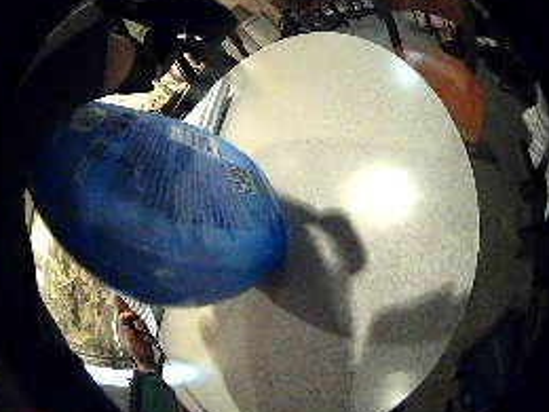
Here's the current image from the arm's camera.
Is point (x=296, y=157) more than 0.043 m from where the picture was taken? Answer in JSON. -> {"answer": true}
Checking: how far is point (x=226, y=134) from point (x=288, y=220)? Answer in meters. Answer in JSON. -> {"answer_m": 0.151}
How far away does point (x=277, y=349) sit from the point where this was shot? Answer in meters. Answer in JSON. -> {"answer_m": 0.070}
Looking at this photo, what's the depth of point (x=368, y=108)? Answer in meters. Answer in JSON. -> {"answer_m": 0.073}
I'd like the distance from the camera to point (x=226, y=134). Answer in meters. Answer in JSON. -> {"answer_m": 0.186}
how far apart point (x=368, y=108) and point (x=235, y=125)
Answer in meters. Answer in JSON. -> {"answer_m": 0.150}
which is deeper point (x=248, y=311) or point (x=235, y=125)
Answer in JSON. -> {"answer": "point (x=235, y=125)"}
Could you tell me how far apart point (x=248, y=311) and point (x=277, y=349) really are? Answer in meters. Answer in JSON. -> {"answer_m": 0.031}
